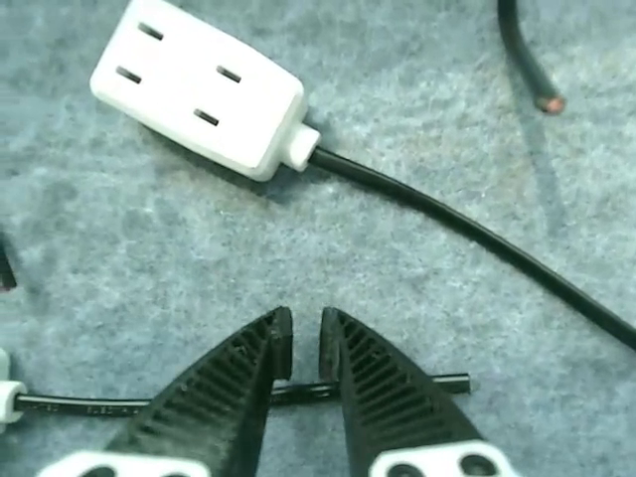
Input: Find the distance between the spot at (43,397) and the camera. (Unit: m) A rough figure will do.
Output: 0.13
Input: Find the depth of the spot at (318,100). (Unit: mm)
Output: 129
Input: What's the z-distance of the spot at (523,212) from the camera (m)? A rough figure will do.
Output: 0.12
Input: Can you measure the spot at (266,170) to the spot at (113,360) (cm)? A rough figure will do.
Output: 8
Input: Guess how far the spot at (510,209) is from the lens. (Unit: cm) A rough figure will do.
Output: 12
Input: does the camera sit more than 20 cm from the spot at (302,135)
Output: no
